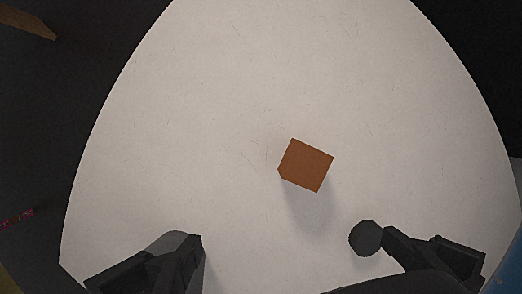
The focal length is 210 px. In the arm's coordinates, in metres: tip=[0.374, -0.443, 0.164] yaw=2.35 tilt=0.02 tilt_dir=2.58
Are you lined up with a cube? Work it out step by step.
Cube: at (304, 165)
Spot straight below the gripper: (276, 185)
Gap right in the image ≈ 0.021 m
Gap up in the image ≈ 0.030 m
Image right, in the arm's axes = (cos(yaw), sin(yaw)) = (cos(2.35), sin(2.35)) = (-0.703, 0.711)
Image up, in the arm's axes = (-sin(yaw), cos(yaw)) = (-0.711, -0.703)
Move = gap right * image right + gap up * image up = 0.021 * (-0.703, 0.711) + 0.030 * (-0.711, -0.703) = (-0.036, -0.006) m
Target = tip + move = (0.374, -0.443) + (-0.036, -0.006) = (0.338, -0.449) m
Distance to move = sqrt((-0.036)^2 + (-0.006)^2) = 0.036 m
Lined up (within 0.02 m)? 0.036 >= 0.02, so no
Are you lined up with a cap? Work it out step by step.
Cap: at (365, 238)
Spot straight below the gripper: (276, 185)
Gap right in the image ≈ 0.107 m
Gap up in the image ≈ -0.065 m
Image right, in the arm's axes = (cos(yaw), sin(yaw)) = (cos(2.35), sin(2.35)) = (-0.703, 0.711)
Image up, in the arm's axes = (-sin(yaw), cos(yaw)) = (-0.711, -0.703)
Move = gap right * image right + gap up * image up = 0.107 * (-0.703, 0.711) + (-0.065) * (-0.711, -0.703) = (-0.029, 0.122) m
Target = tip + move = (0.374, -0.443) + (-0.029, 0.122) = (0.345, -0.321) m
Distance to move = sqrt((-0.029)^2 + 0.122^2) = 0.125 m
Lined up (within 0.02 m)? 0.125 >= 0.02, so no
